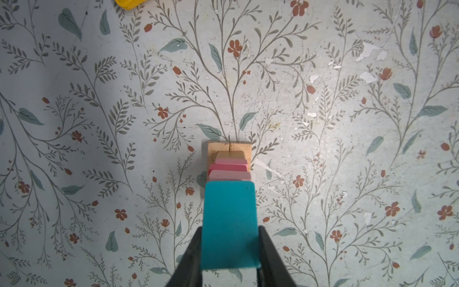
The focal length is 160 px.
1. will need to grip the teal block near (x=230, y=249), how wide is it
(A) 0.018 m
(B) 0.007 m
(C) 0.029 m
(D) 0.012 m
C
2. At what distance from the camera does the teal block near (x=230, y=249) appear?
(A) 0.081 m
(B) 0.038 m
A
